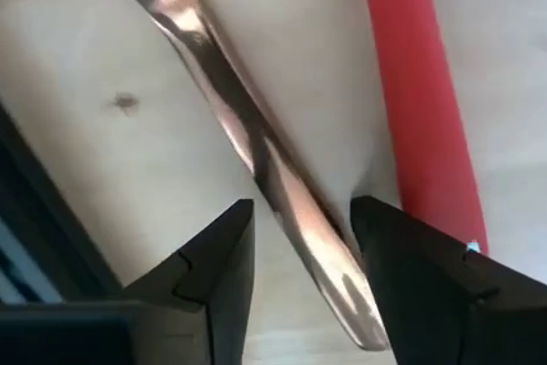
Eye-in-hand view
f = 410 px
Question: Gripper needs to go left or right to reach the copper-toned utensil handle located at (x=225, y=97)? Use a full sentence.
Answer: To center on the copper-toned utensil handle located at (x=225, y=97), the arm must translate left.

